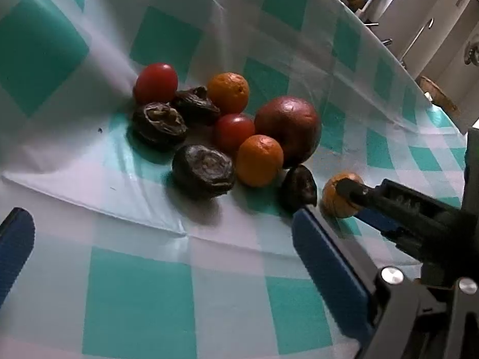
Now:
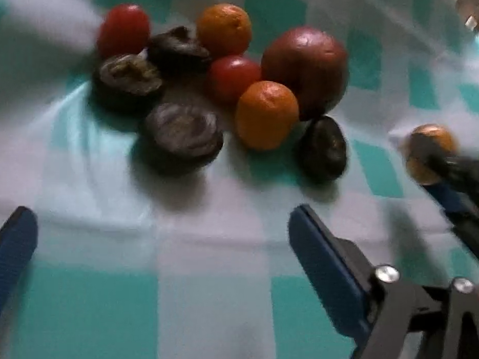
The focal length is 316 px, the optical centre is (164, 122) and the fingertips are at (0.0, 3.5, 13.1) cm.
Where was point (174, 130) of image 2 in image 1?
[204, 165]
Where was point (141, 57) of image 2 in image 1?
[169, 106]
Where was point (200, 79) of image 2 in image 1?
[208, 130]
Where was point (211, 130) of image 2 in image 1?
[228, 167]
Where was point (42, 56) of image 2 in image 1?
[97, 94]
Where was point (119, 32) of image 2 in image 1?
[154, 84]
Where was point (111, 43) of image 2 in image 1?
[147, 93]
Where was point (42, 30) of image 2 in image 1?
[101, 73]
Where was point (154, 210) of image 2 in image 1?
[184, 222]
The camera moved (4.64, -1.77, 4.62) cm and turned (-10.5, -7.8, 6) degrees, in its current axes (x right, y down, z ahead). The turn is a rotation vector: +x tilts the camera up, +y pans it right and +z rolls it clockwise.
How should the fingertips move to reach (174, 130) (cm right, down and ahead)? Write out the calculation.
Match in image 1: (204, 165)
Lens distortion: small
With the camera's turn undone = (204, 165) rotated by (10.5, 7.8, -6) degrees = (250, 100)
Shift in x = 250 - 174 = 76 px
Pixels from centre = 250 - 164 = 86 px
Depth = (focal length * move right - pixels from centre * move ahead) / shift = (316 * 4.64 - 86 * 4.62) / 76 = (1466.24 - 397.32) / 76 = 1068.92 / 76 = 14.1 cm
Right of the camera = (x - centre x) * depth / focal length = (174 - 164) * 14.1 / 316 = 0.4 cm
Down from the camera = (y - centre y) * depth / focal length = (130 - 122) * 14.1 / 316 = 0.4 cm
From the fingertips = (right, down, depth) - fingertips = (0.4, 0.4, 14.1) - (0.0, 3.5, 13.1) = (0.4, -3.1, 1.0) cm
Between the fingers? no
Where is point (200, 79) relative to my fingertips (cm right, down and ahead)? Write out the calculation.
Match in image 1: (208, 130)
Lens distortion: small
With the camera's turn undone = (208, 130) rotated by (10.5, 7.8, -6) degrees = (251, 64)
Shift in x = 251 - 200 = 51 px
Pixels from centre = 251 - 164 = 87 px
Depth = (focal length * move right - pixels from centre * move ahead) / shift = (316 * 4.64 - 87 * 4.62) / 51 = (1466.24 - 401.94) / 51 = 1064.3 / 51 = 20.9 cm
Right of the camera = (x - centre x) * depth / focal length = (200 - 164) * 20.9 / 316 = 2.4 cm
Down from the camera = (y - centre y) * depth / focal length = (79 - 122) * 20.9 / 316 = -2.8 cm
From the fingertips = (right, down, depth) - fingertips = (2.4, -2.8, 20.9) - (0.0, 3.5, 13.1) = (2.4, -6.3, 7.8) cm
Between the fingers? no
